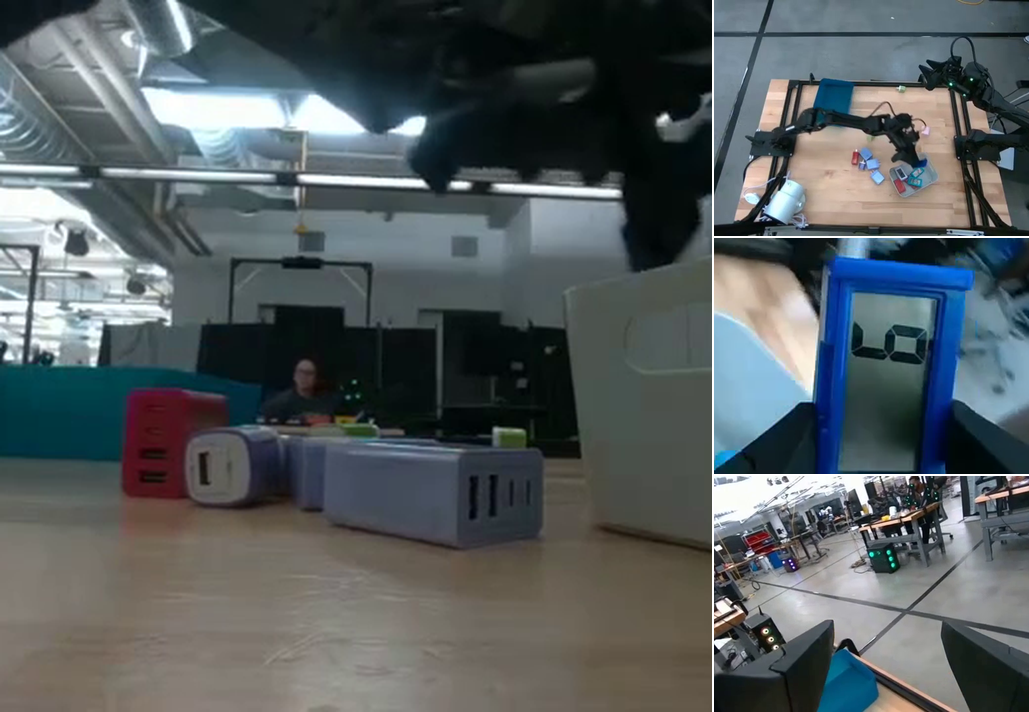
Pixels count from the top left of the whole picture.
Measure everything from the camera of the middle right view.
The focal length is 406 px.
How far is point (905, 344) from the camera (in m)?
0.097
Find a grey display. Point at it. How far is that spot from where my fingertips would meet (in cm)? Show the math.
Where the fingertips would meet: at (876, 420), depth ≈ 11.0 cm
Grey display: at (882, 386), depth ≈ 9.8 cm
Forward = object depth − fingertip depth = 9.8 − 11.0 = -1.2 cm
Right of the fingertips ≈ 0.0 cm
Down from the fingertips ≈ -1.0 cm
Total distance = √(forward² + right² + down²) = √((-1.2)² + 0.0² + (-1.0)²) = 1.6 cm
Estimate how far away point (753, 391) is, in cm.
23.5
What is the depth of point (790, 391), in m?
0.229
